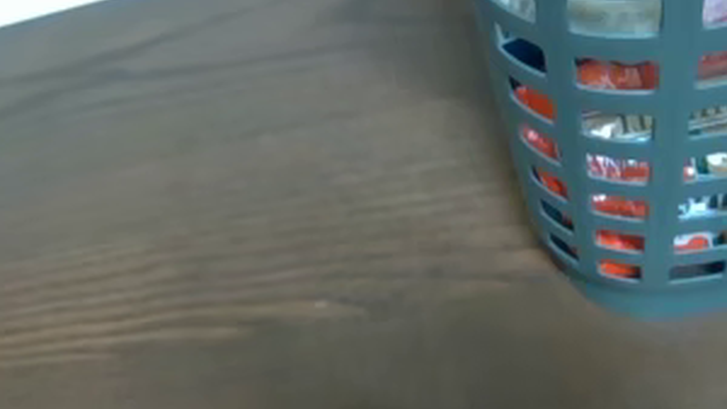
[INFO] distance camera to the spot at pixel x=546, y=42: 9.0 in
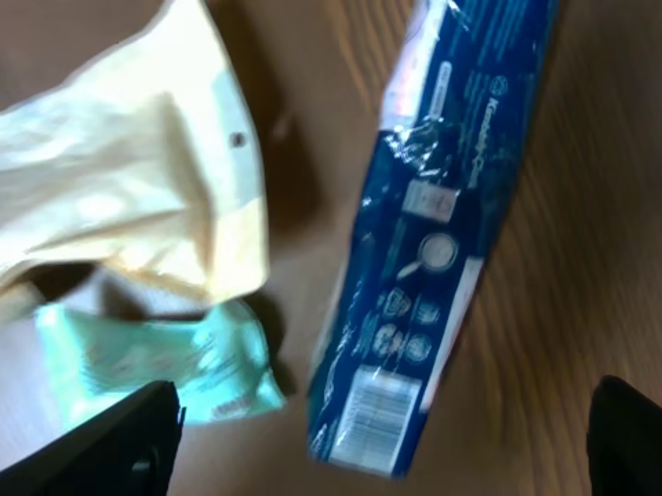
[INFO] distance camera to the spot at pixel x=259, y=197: 8.5 in
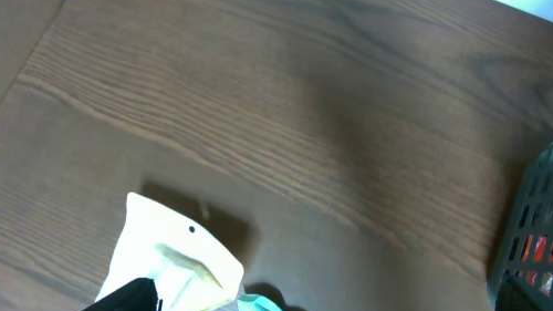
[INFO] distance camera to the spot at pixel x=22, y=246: 16.3 in
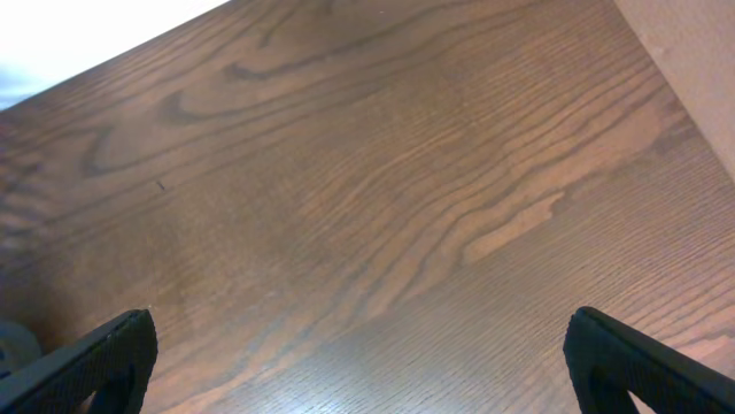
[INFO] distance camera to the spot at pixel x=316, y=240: 14.1 in
